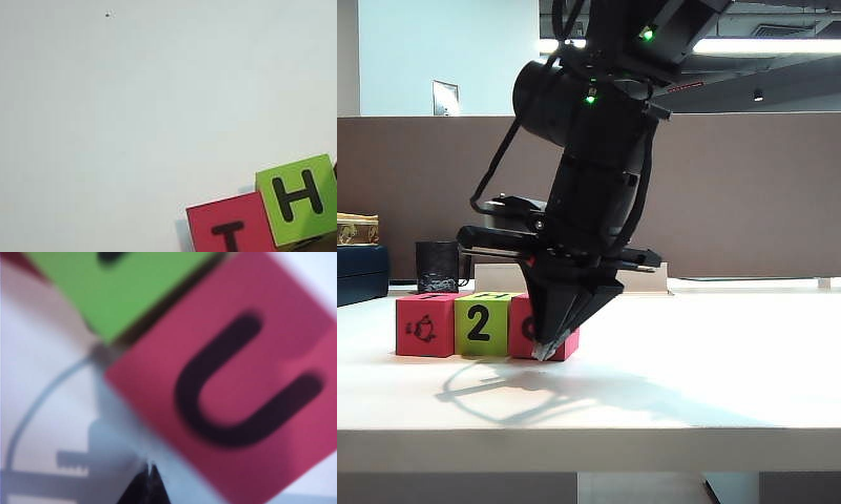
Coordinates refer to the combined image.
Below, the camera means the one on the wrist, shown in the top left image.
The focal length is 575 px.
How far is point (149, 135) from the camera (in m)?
0.438
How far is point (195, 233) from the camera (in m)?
0.367
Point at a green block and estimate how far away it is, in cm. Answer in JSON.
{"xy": [303, 199], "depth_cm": 37.3}
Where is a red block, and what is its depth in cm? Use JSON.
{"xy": [232, 243], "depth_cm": 36.6}
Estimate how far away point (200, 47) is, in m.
0.457
